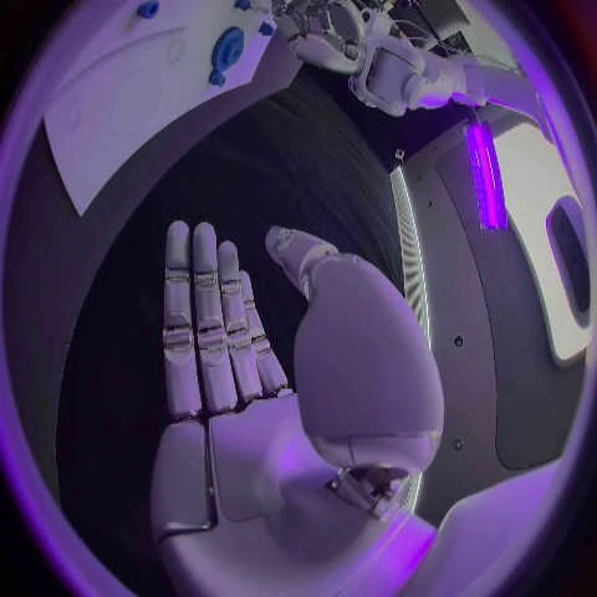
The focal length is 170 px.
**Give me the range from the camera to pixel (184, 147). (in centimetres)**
22.0 centimetres

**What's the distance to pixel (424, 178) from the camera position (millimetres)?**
1552 millimetres

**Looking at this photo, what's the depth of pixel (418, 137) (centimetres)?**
158.8 centimetres

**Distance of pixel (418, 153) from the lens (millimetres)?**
1729 millimetres

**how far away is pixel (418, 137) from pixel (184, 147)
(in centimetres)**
294.8 centimetres

